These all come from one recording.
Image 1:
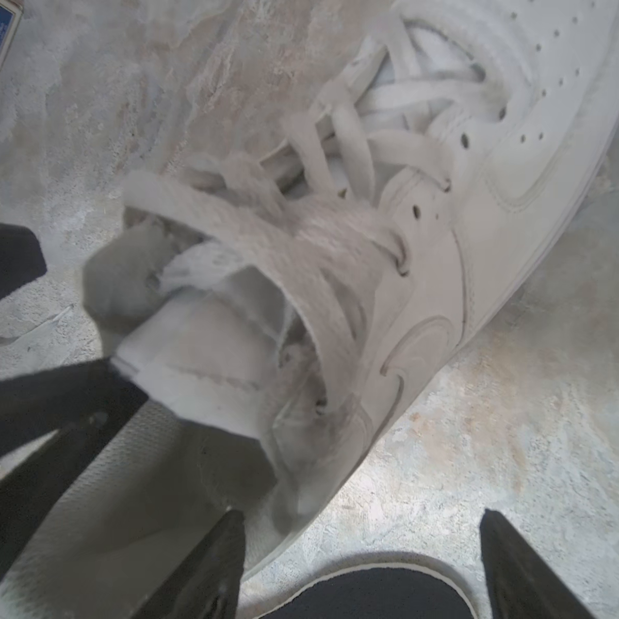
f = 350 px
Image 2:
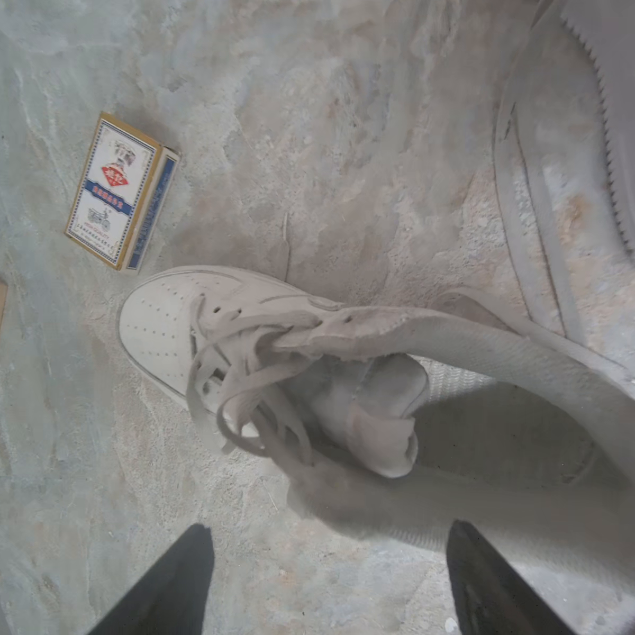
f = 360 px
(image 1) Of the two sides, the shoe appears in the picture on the right.
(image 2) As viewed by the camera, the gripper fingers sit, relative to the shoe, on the right.
